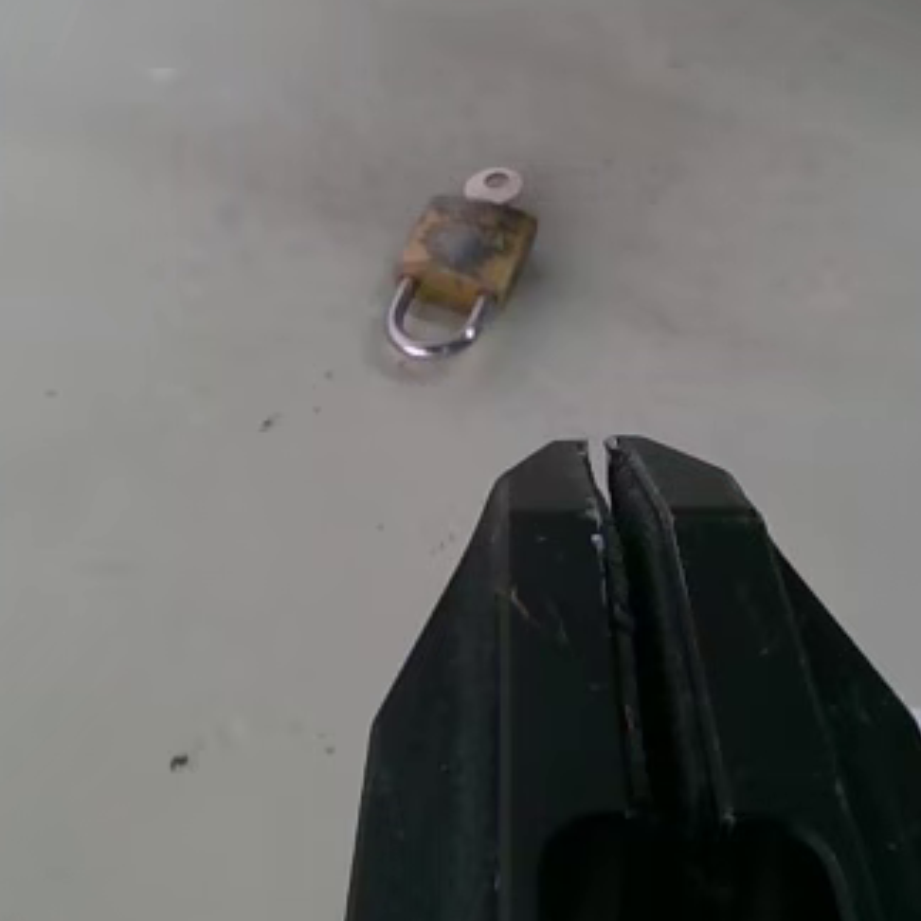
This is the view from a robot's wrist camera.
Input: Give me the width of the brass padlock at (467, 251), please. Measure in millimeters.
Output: My estimate is 23 millimeters.
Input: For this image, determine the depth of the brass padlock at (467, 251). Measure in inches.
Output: The brass padlock at (467, 251) sits about 8.9 inches away.
